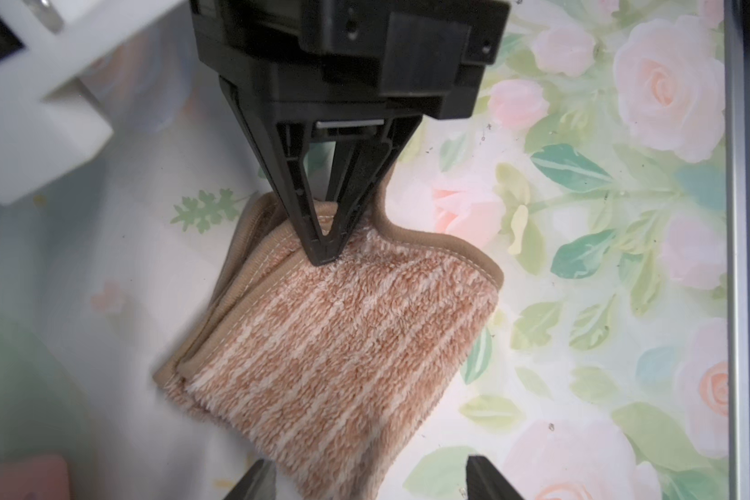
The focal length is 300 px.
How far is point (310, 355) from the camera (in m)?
0.154
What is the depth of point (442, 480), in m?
0.165
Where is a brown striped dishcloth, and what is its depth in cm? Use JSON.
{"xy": [321, 356], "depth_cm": 15.5}
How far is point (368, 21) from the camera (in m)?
0.068
